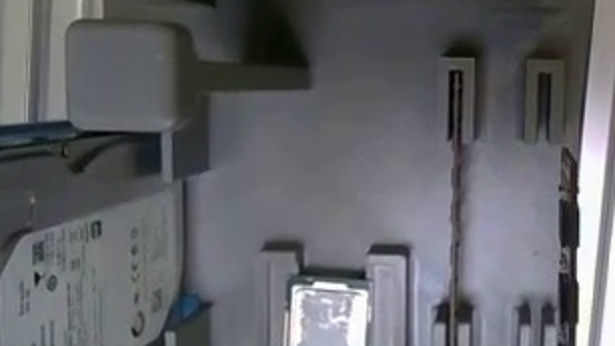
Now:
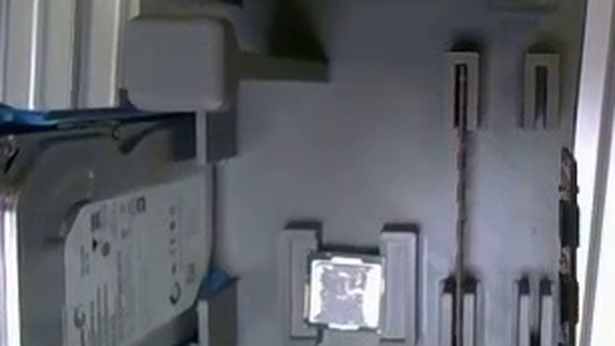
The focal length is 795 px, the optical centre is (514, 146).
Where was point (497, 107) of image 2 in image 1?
[496, 117]
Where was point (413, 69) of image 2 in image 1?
[403, 75]
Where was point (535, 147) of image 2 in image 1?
[537, 161]
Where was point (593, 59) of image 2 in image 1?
[601, 64]
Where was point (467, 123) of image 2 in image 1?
[462, 135]
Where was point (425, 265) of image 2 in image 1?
[416, 290]
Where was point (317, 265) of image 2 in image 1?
[298, 290]
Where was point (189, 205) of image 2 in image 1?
[154, 225]
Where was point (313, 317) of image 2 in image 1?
out of view
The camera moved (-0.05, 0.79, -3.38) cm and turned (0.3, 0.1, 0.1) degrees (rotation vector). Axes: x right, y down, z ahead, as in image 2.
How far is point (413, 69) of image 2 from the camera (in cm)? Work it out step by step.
Match in image 1: (403, 75)
Lens distortion: small
Without the rotation = (403, 75) rotated by (-0.3, -0.1, -0.1) degrees = (402, 79)
Parallax in x = 402 - 413 = -11 px
Pixels from centre = 402 - 514 = -112 px
Depth = (focal length · move right - pixels from centre · move ahead) / parallax = (795 · (-0.05) - (-112) · (-3.38)) / (-11) = (-39.75 - 378.56) / (-11) = -418.31 / (-11) = 38.0 cm
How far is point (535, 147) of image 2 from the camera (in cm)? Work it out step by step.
Match in image 1: (537, 161)
Lens distortion: small
Without the rotation = (537, 161) rotated by (-0.3, -0.1, -0.1) degrees = (536, 165)
Parallax in y = 165 - 147 = 18 px
Pixels from centre = 165 - 146 = 19 px
Depth = (focal length · move down - pixels from centre · move ahead) / parallax = (795 · 0.79 - 19 · (-3.38)) / 18 = (628.05 - (-64.22)) / 18 = 692.27 / 18 = 38.5 cm
